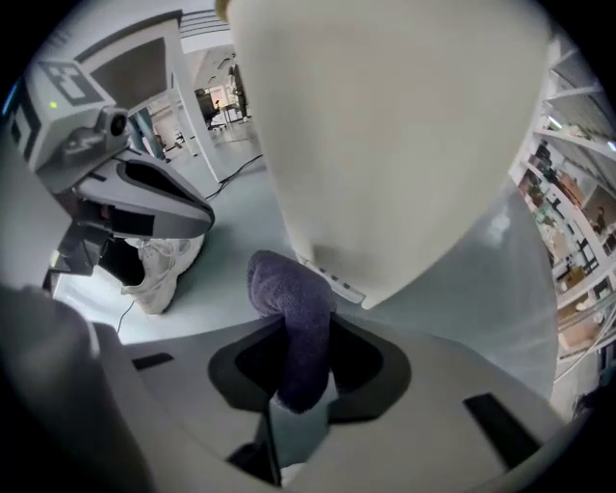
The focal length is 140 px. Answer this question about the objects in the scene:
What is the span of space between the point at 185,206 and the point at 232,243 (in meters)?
0.295

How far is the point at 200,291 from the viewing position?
0.277 metres

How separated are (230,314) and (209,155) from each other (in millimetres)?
612

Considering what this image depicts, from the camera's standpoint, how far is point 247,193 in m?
0.510

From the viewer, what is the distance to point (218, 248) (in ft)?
1.144

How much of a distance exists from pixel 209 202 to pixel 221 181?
0.149m

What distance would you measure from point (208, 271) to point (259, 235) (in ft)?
0.517

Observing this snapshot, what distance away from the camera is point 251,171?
633 mm

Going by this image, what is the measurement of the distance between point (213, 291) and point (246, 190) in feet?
1.310

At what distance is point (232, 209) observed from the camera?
451 millimetres

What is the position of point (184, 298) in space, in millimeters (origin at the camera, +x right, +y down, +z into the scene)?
(-293, 132, 265)

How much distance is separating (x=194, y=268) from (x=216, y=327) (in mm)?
173

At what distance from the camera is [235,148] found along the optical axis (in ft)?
3.218

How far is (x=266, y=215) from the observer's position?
42.0cm

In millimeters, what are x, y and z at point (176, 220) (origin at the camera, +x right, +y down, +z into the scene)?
(-95, -16, 82)

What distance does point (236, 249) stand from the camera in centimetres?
34.4

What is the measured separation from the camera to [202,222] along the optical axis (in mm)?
103

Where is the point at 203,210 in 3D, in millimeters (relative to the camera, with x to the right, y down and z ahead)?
(-88, -27, 104)
